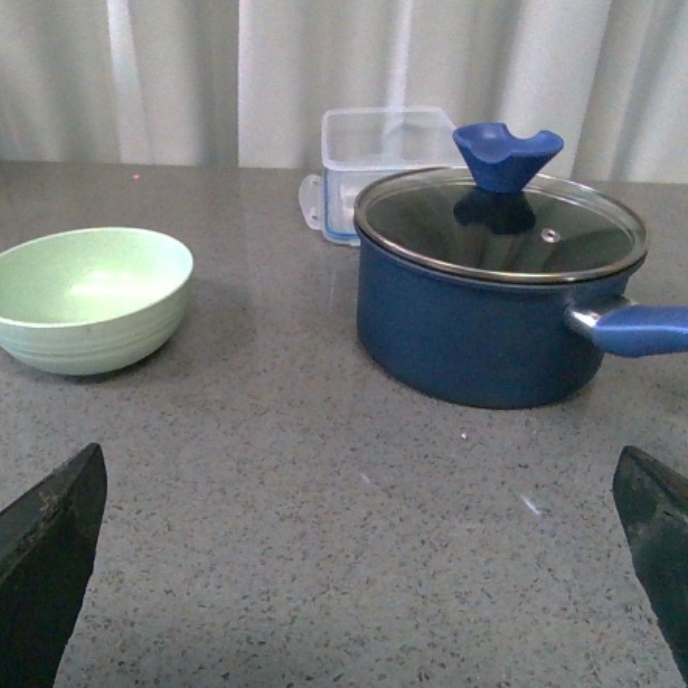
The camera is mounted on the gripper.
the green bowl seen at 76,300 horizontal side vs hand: left
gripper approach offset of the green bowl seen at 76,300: 308mm
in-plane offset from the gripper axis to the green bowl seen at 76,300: 164mm to the left / 135mm down
